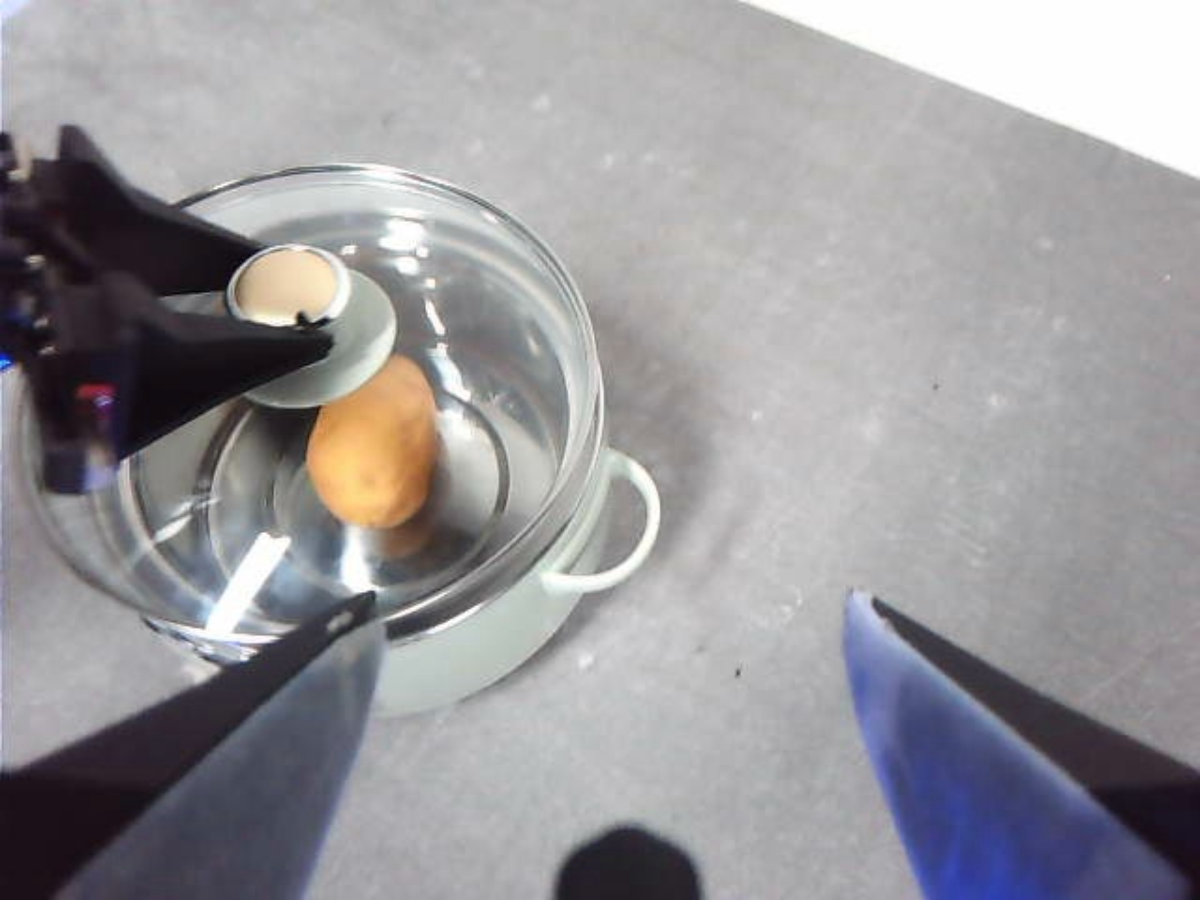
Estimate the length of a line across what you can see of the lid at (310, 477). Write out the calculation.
Real size: about 23.8 cm
Edges: (217, 640), (472, 196)
Size in pixels = sqrt((472 - 217)^2 + (640 - 196)^2) = 512 px
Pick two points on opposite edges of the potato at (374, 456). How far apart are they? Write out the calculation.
Real size: about 7.1 cm
Edges: (319, 496), (434, 413)
Size in pixels = sqrt((434 - 319)^2 + (496 - 413)^2) = 142 px
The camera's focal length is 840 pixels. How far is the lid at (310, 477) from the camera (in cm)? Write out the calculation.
Distance from the camera = focal length * real size / size in pixels = 840 * 23.8 / 512 = 39.0 cm
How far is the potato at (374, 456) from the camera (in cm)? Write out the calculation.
Distance from the camera = focal length * real size / size in pixels = 840 * 7.1 / 142 = 42.0 cm
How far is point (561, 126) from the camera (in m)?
0.666
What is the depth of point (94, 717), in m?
0.457
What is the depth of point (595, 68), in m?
0.697
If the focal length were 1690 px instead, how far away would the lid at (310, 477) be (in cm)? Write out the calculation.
Distance from the camera = focal length * real size / size in pixels = 1690 * 23.8 / 512 = 78.6 cm
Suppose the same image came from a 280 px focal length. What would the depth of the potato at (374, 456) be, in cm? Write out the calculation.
Distance from the camera = focal length * real size / size in pixels = 280 * 7.1 / 142 = 14.0 cm
